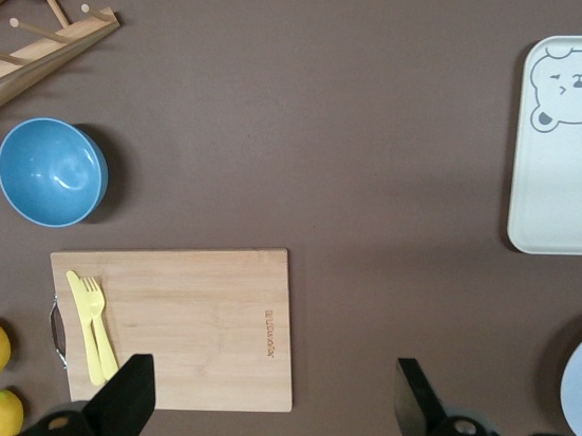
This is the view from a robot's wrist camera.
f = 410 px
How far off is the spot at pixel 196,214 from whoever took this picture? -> 559 millimeters
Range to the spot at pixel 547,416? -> 566 millimeters
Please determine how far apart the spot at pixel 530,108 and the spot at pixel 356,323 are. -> 357 millimeters
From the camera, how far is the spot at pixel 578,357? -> 523 millimeters
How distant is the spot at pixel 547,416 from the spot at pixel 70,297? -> 701 millimeters
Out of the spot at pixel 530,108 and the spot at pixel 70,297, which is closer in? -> The spot at pixel 530,108
